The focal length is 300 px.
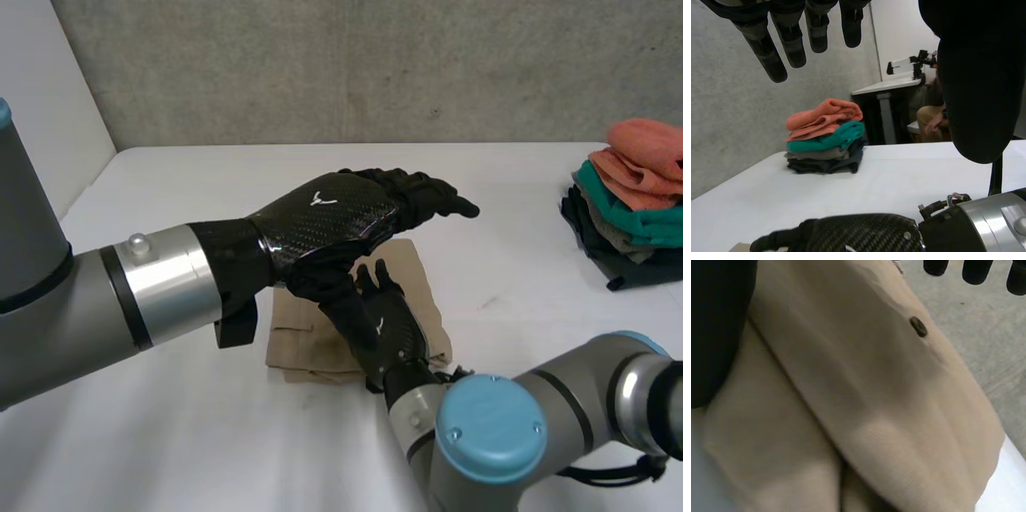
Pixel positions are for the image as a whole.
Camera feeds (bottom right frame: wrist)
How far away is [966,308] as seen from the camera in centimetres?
70.0

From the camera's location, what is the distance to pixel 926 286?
30.25 inches

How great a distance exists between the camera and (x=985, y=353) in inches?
26.19

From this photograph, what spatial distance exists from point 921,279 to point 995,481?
60.4cm

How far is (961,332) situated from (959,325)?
18 millimetres

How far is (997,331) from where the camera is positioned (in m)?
0.655

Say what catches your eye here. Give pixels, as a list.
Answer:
- cloth (870, 401)

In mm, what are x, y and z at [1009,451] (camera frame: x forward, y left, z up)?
(515, -276, -119)

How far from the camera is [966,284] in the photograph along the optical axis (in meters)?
0.703

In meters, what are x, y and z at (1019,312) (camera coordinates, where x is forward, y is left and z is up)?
(0.630, -0.362, 0.164)

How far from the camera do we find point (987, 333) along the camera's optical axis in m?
0.667

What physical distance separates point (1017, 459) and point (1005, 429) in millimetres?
109

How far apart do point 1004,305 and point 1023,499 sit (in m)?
0.453

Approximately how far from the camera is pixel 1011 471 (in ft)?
1.364

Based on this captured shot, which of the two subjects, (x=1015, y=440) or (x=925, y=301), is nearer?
(x=1015, y=440)

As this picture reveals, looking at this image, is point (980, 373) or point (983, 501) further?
point (980, 373)

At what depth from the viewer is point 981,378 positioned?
0.666 metres

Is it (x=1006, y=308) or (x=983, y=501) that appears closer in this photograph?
(x=983, y=501)
